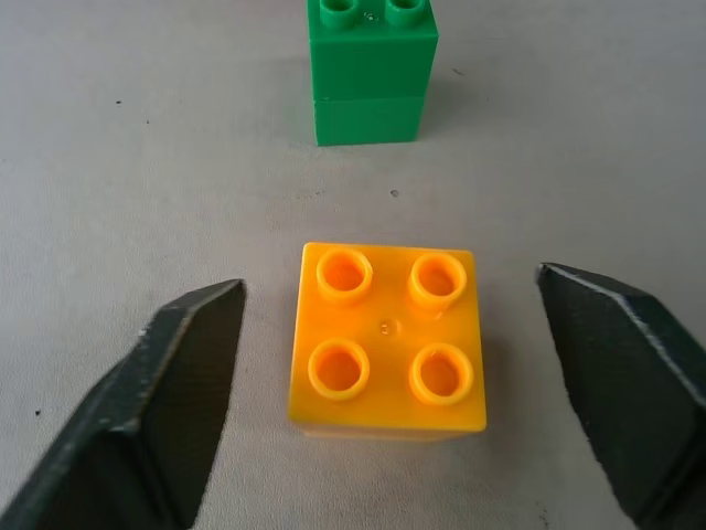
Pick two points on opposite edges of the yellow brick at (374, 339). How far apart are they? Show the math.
Actual span ≈ 3.8 cm
Edge pixels: (293, 336), (481, 345)
Apparent span = √((481 − 293)² + (345 − 336)²) = 188 px
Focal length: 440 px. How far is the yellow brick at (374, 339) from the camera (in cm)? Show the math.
Depth = focal length × actual span / apparent span = 440 × 3.8 / 188 = 8.9 cm
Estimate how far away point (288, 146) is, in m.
0.135
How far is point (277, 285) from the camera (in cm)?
11.6
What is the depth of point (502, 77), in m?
0.146
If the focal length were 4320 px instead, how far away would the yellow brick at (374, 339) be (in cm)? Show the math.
Depth = focal length × actual span / apparent span = 4320 × 3.8 / 188 = 87.3 cm
